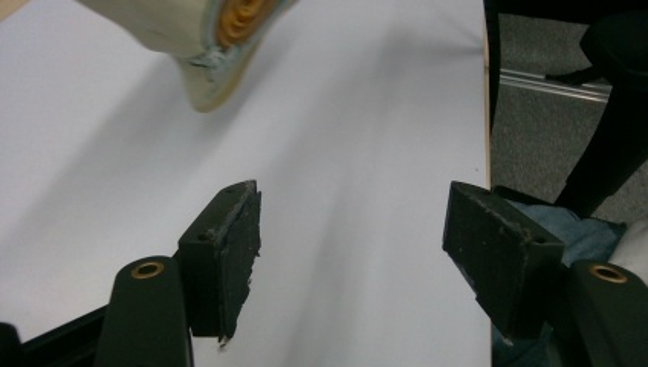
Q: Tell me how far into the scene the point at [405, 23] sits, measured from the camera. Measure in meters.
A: ~0.352 m
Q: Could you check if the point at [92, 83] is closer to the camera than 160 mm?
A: No
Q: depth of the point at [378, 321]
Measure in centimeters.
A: ~19.8 cm
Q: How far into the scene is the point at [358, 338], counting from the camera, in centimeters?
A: ~19.3 cm
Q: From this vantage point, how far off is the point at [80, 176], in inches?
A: ~9.9 in
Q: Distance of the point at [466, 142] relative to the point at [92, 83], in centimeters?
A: ~33.6 cm
